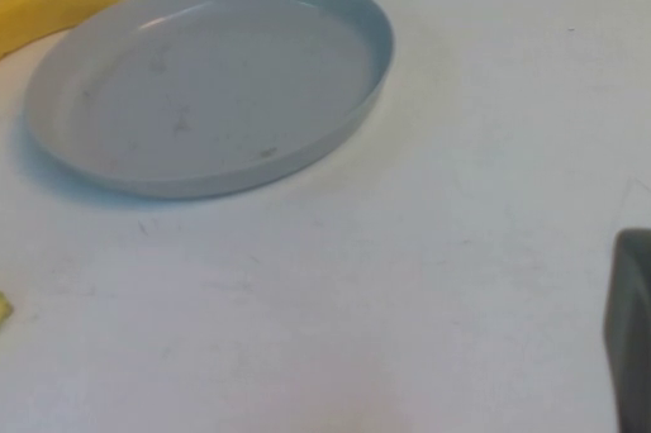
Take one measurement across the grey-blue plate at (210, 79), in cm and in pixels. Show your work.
True span ≈ 19.2 cm
Edges: (26, 127), (393, 45)
Apparent span = √((393 − 26)² + (127 − 45)²) = 376 px
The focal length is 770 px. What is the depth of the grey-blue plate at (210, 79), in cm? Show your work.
Depth = focal length × true span ÷ apparent span = 770 × 19.2 ÷ 376 = 39.3 cm
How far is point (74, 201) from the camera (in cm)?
35.8
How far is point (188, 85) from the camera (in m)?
0.422
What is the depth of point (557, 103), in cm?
39.0
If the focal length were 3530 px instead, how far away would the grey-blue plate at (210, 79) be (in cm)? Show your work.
Depth = focal length × true span ÷ apparent span = 3530 × 19.2 ÷ 376 = 180.3 cm
